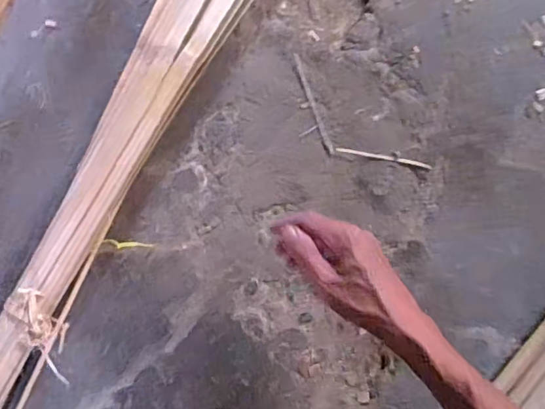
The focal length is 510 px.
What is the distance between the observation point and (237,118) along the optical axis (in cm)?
60.9

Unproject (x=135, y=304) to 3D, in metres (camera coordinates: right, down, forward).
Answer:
(-0.151, 0.111, 0.570)

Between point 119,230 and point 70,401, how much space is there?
0.622 feet

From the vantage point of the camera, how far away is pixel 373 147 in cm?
61.7

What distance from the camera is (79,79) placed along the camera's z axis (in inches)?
23.60

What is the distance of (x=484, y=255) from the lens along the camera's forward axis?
62.4 centimetres

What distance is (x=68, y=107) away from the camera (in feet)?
1.957

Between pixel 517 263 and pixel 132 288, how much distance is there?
1.497 ft

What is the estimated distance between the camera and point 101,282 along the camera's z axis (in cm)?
56.1

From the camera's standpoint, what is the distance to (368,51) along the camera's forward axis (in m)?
0.633

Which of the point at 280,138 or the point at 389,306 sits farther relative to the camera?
the point at 280,138

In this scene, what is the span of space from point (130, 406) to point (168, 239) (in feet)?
0.610

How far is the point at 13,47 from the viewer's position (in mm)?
584

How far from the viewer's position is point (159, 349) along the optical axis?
22.52 inches

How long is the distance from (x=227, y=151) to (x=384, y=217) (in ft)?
0.663

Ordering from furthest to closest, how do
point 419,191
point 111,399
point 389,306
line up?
point 419,191, point 111,399, point 389,306

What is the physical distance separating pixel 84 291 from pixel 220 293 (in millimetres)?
147

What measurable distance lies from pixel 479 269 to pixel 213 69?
0.398 m

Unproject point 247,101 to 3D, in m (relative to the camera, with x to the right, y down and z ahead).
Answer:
(-0.029, -0.122, 0.612)

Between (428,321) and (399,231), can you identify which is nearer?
(428,321)

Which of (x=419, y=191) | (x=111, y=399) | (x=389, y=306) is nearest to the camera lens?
(x=389, y=306)

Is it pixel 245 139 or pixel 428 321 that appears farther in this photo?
pixel 245 139

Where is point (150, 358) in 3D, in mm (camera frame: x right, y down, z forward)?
(-135, 171, 570)
